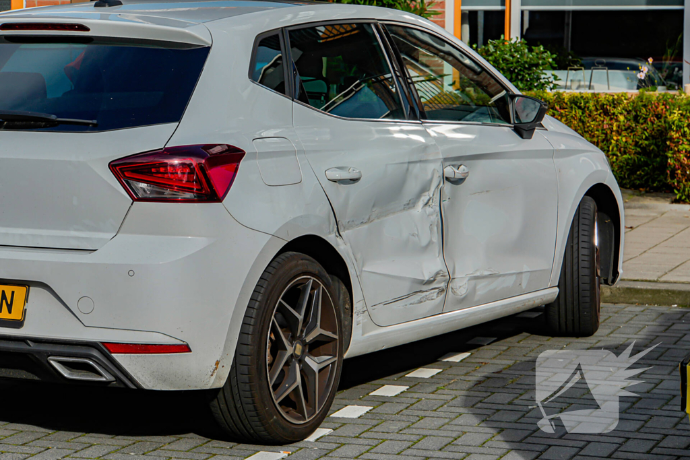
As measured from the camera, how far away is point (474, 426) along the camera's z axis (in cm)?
630

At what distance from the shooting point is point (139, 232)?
17.0 ft

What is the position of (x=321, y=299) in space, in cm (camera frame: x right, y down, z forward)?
(-10, 28, 604)

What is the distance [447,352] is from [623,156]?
8145mm

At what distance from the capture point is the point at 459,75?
7.70 m

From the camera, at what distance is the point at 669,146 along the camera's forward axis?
594 inches

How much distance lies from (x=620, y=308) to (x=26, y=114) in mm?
5522

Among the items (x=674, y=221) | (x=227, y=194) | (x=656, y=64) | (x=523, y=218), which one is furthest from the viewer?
(x=656, y=64)

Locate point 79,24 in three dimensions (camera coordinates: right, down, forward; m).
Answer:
(-1.03, -0.79, 5.68)

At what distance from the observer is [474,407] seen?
6735mm

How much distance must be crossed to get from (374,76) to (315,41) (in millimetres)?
441

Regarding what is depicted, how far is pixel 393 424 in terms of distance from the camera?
6.37 m

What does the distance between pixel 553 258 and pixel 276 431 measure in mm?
2818

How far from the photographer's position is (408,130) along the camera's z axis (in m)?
6.74

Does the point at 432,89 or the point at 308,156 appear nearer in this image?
the point at 308,156

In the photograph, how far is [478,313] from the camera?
291 inches

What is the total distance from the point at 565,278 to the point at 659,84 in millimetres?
9318

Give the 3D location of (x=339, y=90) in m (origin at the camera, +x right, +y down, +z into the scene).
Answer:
(-0.02, -0.61, 6.49)

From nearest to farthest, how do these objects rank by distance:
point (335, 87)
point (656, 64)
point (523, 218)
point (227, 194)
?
point (227, 194) → point (335, 87) → point (523, 218) → point (656, 64)

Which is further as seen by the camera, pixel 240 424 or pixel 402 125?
pixel 402 125

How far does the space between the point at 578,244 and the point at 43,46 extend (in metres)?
3.69

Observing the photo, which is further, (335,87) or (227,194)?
(335,87)

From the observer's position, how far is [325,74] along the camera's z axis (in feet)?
21.1
